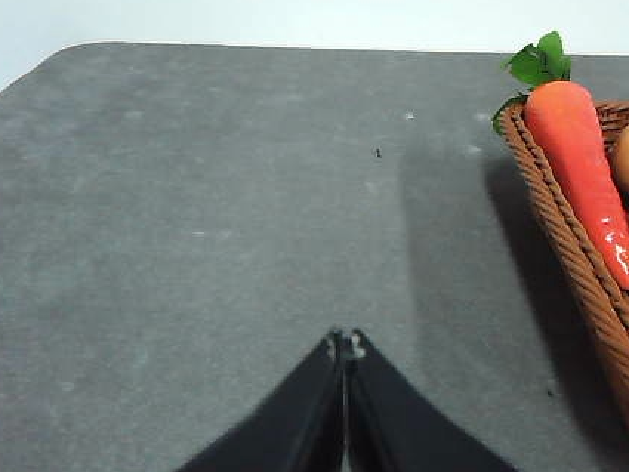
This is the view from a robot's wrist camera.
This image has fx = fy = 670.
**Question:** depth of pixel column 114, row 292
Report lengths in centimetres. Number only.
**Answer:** 34.9

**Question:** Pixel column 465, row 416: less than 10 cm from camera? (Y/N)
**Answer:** N

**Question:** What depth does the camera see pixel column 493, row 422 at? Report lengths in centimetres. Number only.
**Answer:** 27.5

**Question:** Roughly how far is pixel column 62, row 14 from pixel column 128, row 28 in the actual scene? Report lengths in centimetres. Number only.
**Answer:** 6.9

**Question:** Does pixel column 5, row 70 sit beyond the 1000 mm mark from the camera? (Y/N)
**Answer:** N

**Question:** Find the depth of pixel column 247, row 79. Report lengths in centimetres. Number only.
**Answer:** 65.5

